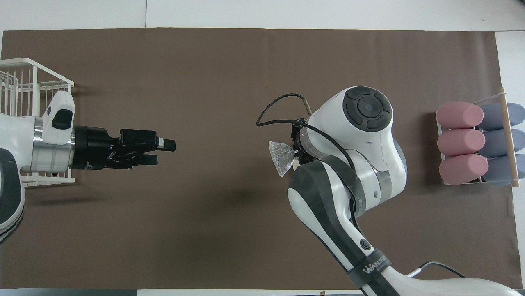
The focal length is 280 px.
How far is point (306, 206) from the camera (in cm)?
39.8
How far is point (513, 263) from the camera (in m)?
0.815
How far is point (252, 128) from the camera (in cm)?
87.0
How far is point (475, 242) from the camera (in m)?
0.821
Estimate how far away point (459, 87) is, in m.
0.880
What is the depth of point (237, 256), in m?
0.817
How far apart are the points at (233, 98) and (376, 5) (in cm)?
55.4
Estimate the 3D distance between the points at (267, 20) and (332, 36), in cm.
21.4
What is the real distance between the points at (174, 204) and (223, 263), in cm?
22.4
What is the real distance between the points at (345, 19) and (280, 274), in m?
0.813
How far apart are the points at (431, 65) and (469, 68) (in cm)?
12.2
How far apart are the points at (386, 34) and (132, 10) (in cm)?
82.3
